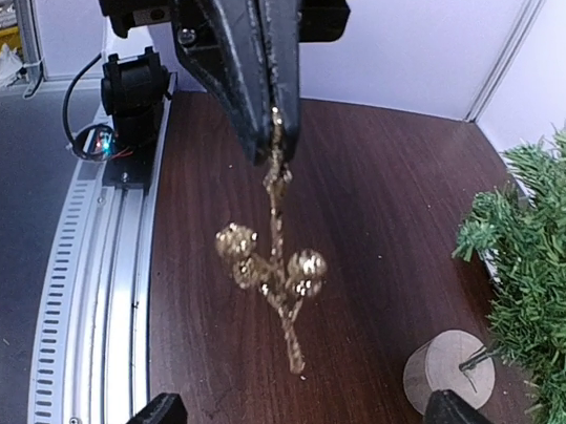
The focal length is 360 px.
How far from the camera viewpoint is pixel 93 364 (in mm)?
299

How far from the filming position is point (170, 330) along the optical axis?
0.343m

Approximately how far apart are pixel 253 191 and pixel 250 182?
0.018 m

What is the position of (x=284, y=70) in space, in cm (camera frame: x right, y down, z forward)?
(0.0, -3.2, 7.7)

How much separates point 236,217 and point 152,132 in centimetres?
19.0

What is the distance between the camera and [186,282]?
38.2 cm

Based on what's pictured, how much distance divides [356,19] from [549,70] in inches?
17.11

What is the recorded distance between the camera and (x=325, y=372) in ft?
1.128

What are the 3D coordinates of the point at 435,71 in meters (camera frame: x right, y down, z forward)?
(0.342, -0.323, 0.717)

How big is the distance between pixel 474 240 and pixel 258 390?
24.3 centimetres

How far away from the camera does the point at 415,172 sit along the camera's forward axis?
0.592 metres

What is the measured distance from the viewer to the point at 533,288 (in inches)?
7.65

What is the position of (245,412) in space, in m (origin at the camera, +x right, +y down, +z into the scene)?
(-0.038, 0.192, 0.303)

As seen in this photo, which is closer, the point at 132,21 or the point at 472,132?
the point at 132,21

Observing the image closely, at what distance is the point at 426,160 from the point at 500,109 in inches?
12.44

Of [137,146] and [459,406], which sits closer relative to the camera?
[459,406]

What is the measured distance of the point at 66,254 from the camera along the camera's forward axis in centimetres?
36.8

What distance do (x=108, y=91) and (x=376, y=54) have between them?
0.527 meters

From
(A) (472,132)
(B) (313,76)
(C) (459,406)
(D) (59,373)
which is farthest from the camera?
(A) (472,132)

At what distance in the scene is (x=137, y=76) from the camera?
39.5cm

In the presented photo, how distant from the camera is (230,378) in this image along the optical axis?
1.061 ft

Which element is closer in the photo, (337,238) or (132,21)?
(132,21)

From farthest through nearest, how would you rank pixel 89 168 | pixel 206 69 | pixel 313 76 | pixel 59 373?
pixel 313 76 → pixel 89 168 → pixel 59 373 → pixel 206 69
